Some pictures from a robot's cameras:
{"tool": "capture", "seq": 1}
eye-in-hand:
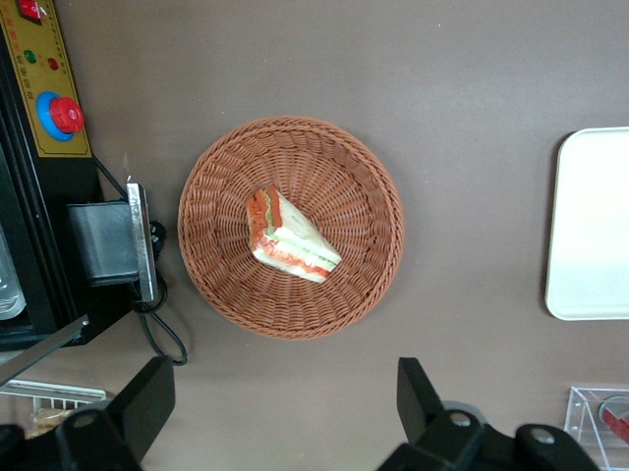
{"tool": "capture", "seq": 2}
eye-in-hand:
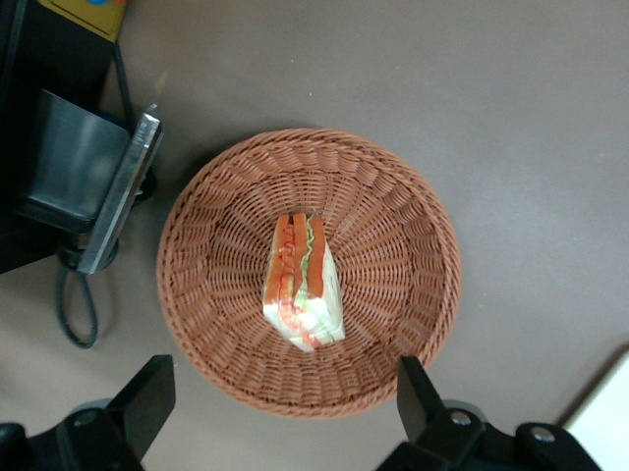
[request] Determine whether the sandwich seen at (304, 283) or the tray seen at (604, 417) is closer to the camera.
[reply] Of the tray seen at (604, 417) and the sandwich seen at (304, 283), the one nearer the lens is the sandwich.
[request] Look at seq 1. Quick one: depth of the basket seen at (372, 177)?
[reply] In camera coordinates, the basket seen at (372, 177) has a depth of 47.5 centimeters.
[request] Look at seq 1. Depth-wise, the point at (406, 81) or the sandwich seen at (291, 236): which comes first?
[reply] From the camera's viewpoint, the closer of the point at (406, 81) and the sandwich seen at (291, 236) is the sandwich seen at (291, 236).
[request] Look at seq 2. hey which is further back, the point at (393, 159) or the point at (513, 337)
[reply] Of the point at (393, 159) and the point at (513, 337), the one sitting further away is the point at (513, 337).
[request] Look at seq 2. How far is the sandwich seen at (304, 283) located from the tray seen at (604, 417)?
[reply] A string stretched from the sandwich seen at (304, 283) to the tray seen at (604, 417) would measure 41.6 centimeters.
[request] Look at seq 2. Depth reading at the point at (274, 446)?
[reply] The point at (274, 446) is at a depth of 47.3 centimeters.
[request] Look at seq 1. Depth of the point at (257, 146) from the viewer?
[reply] The distance from the camera to the point at (257, 146) comes out to 49.2 centimeters.
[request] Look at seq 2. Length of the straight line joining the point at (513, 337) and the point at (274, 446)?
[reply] The 3D distance between the point at (513, 337) and the point at (274, 446) comes to 31.6 centimeters.
